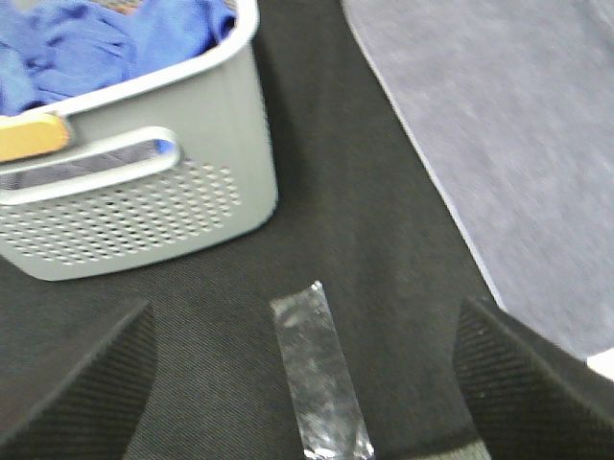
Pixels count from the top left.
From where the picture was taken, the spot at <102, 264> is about 38.7 centimetres away.
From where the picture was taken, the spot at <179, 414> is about 33.7 centimetres away.
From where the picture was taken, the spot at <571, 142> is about 44.8 centimetres away.
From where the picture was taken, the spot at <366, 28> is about 58.1 centimetres away.
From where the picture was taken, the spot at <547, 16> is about 56.2 centimetres away.
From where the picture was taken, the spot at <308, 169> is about 45.8 centimetres away.
